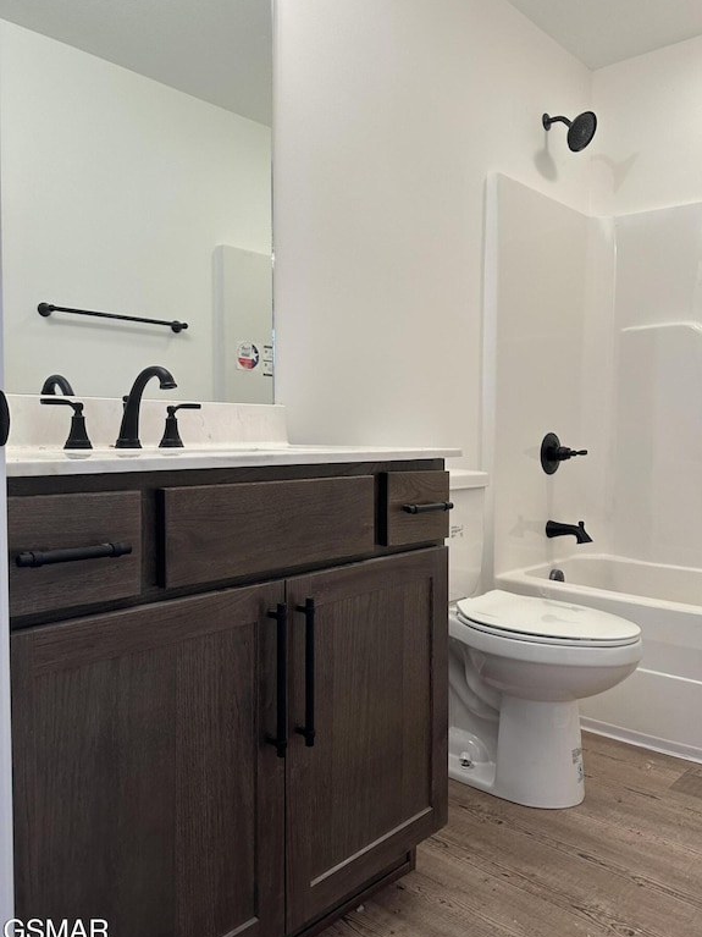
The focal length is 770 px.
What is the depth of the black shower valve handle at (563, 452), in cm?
289.3
